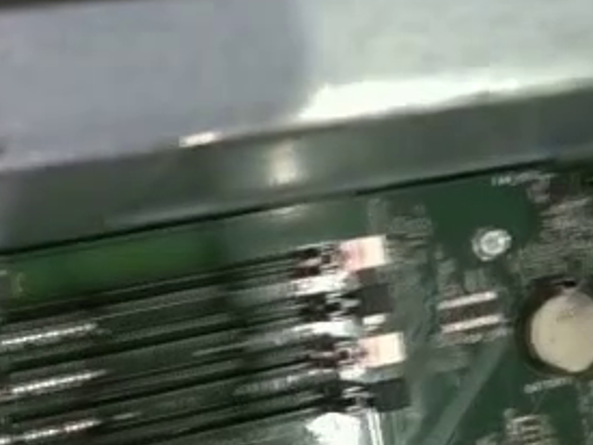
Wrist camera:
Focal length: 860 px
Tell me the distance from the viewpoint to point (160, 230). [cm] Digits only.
19
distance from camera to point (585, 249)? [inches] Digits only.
9
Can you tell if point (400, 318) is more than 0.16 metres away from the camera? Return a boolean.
true
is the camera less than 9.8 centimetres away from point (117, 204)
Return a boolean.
false
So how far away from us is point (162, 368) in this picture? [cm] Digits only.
18
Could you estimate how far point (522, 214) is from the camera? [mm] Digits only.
220
